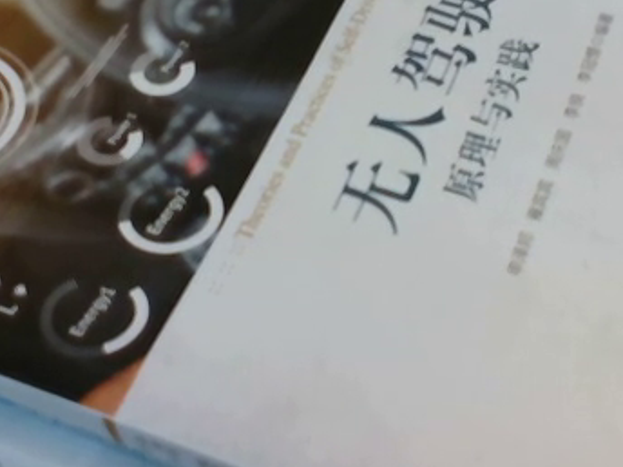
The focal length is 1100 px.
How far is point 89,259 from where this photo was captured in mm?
228

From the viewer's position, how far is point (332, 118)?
24.5cm

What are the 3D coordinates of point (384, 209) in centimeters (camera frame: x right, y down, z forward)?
(1.6, -0.5, 23.1)

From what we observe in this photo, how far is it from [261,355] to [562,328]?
0.193ft

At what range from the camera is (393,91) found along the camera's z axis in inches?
9.76

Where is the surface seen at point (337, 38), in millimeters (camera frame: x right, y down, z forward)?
(6, -46, 257)

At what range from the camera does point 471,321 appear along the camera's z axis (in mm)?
216

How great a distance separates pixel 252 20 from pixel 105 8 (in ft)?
0.119

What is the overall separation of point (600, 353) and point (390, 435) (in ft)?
0.144

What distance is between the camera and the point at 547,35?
0.831 feet

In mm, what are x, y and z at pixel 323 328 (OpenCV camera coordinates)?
(2, 19, 217)

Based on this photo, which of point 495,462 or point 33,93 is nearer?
point 495,462

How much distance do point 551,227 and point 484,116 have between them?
1.25 inches

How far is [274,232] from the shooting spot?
229 mm

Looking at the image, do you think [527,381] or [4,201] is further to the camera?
[4,201]

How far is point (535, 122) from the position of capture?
241 mm

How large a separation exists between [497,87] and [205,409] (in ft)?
0.323

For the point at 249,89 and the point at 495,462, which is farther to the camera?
the point at 249,89

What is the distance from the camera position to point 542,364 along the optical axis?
21.0cm

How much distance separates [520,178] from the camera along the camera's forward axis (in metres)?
0.233

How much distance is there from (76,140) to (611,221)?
0.385 ft
